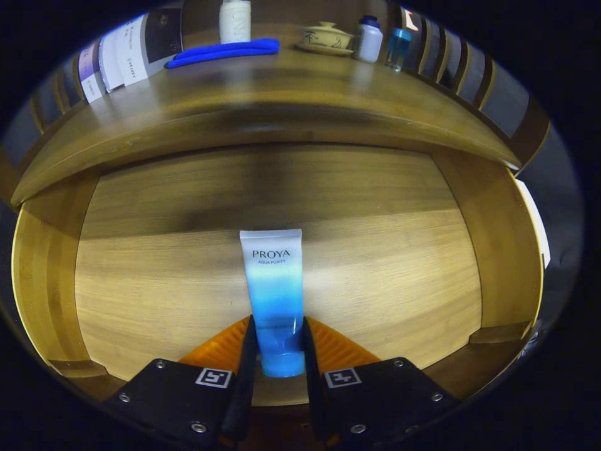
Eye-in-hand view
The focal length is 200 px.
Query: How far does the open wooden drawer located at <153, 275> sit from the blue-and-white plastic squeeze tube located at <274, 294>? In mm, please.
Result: Approximately 113 millimetres.
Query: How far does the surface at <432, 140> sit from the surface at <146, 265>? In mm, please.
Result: Approximately 248 millimetres.
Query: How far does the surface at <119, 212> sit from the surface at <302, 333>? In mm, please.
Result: Approximately 224 millimetres.
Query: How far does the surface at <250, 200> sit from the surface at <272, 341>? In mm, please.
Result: Approximately 135 millimetres.
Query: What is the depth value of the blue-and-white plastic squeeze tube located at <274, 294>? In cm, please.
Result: Roughly 11.9 centimetres.
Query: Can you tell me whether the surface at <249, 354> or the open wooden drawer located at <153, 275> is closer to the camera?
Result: The surface at <249, 354> is closer to the camera.
